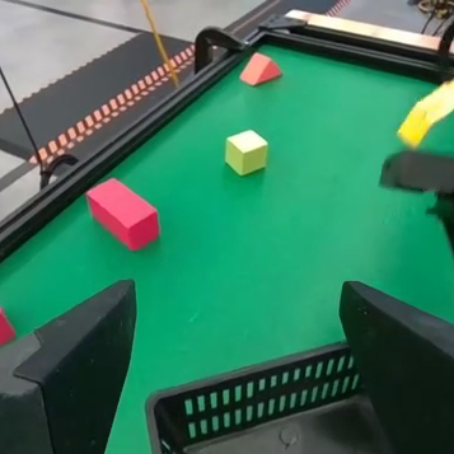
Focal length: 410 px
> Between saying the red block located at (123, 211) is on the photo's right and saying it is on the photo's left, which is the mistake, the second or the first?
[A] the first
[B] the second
[A]
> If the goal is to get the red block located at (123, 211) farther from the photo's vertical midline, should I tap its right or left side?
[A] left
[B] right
[B]
